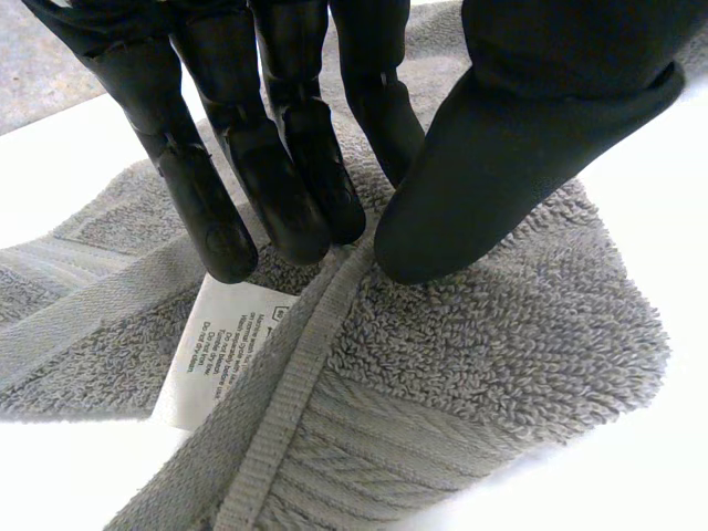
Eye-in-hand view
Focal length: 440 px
I'd like to know the distance between the spot at pixel column 48, row 71 and the spot at pixel column 21, row 102.
A) 139 mm
B) 30 mm
C) 50 mm
D) 83 mm
Answer:
C) 50 mm
For this image, determine the depth of the spot at pixel column 21, row 102.
A) 1027 mm
B) 1991 mm
C) 530 mm
D) 274 mm
Answer:
C) 530 mm
Please estimate how far the spot at pixel column 35, row 85 lies from the spot at pixel column 66, row 91.
A) 48 mm
B) 70 mm
C) 104 mm
D) 32 mm
Answer:
D) 32 mm
Report the depth value at the spot at pixel column 48, row 71.
A) 154 mm
B) 234 mm
C) 536 mm
D) 354 mm
Answer:
C) 536 mm
Along the viewing direction, how far away is the spot at pixel column 66, row 91?
A) 2485 mm
B) 916 mm
C) 556 mm
D) 1508 mm
Answer:
C) 556 mm
